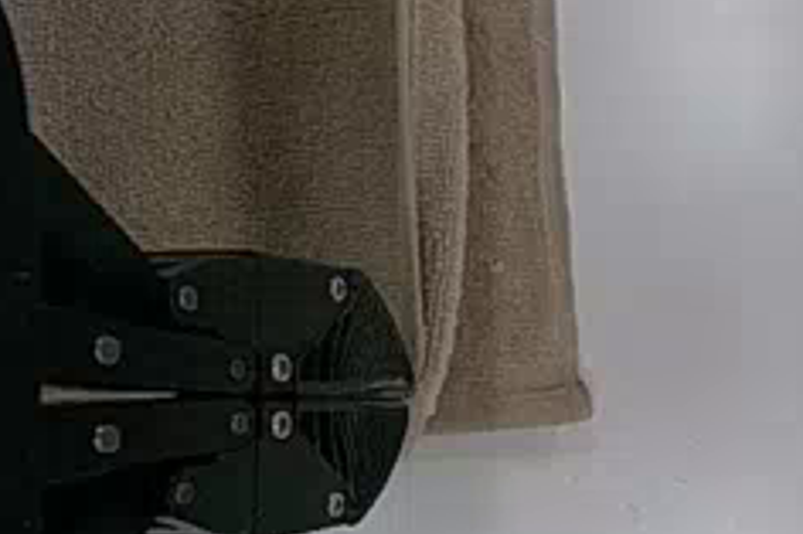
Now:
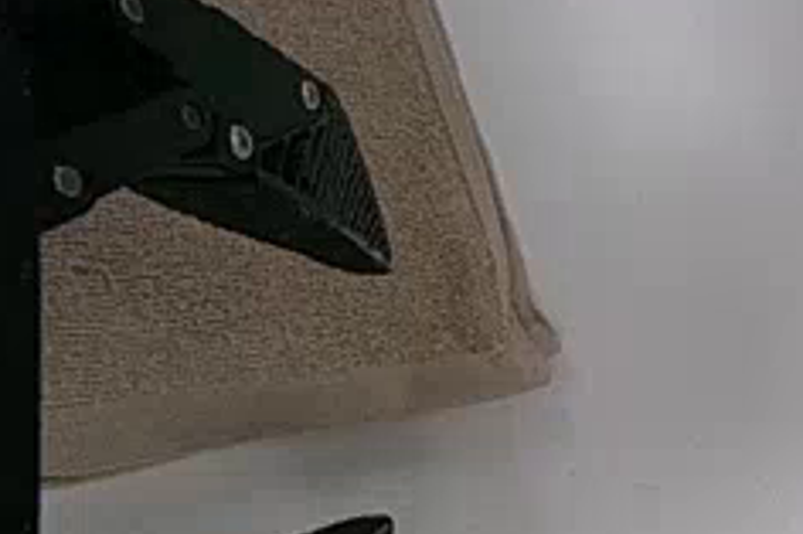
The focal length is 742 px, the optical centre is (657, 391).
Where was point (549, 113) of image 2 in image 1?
[642, 157]
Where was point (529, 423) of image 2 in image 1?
[553, 425]
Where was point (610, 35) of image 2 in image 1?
[712, 99]
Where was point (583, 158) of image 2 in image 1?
[659, 204]
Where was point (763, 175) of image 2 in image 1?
out of view
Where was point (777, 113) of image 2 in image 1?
out of view
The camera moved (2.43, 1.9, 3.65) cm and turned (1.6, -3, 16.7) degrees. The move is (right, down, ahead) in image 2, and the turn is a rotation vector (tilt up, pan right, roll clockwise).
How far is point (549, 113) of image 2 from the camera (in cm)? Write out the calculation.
Same point in image 1: (642, 157)
Lens distortion: small
Corrected for the turn = (642, 157) rotated by (-1.6, 3, -16.7) degrees = (617, 188)
Shift in y = 188 − 113 = 75 px
Pixels from centre = 188 − 391 = -203 px
Depth = (focal length × move down − pixels from centre × move ahead) / shift = (742 × 1.9 − (-203) × 3.65) / 75 = (1409.8 − (-740.95)) / 75 = 2150.75 / 75 = 28.7 cm
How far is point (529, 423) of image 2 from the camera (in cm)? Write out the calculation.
Same point in image 1: (553, 425)
Lens distortion: small
Corrected for the turn = (553, 425) rotated by (-1.6, 3, -16.7) degrees = (609, 468)
Shift in x = 609 − 529 = 80 px
Pixels from centre = 609 − 657 = -48 px
Depth = (focal length × move right − pixels from centre × move ahead) / shift = (742 × 2.43 − (-48) × 3.65) / 80 = (1803.06 − (-175.2)) / 80 = 1978.26 / 80 = 24.7 cm
